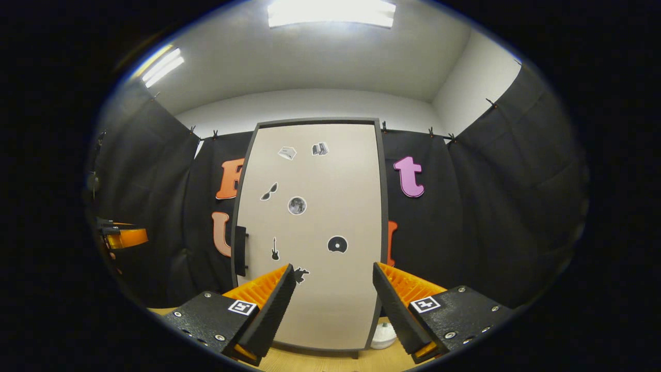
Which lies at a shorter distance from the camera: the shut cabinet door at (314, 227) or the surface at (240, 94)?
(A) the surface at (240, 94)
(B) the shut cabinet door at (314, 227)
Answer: B
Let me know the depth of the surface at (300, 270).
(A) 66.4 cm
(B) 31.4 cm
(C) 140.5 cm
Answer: B
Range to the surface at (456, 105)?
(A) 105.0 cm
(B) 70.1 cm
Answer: A
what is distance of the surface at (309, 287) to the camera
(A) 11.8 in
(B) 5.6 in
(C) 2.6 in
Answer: A
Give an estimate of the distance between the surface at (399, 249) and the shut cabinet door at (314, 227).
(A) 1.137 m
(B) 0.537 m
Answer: B
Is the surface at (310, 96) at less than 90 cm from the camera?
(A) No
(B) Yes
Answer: A
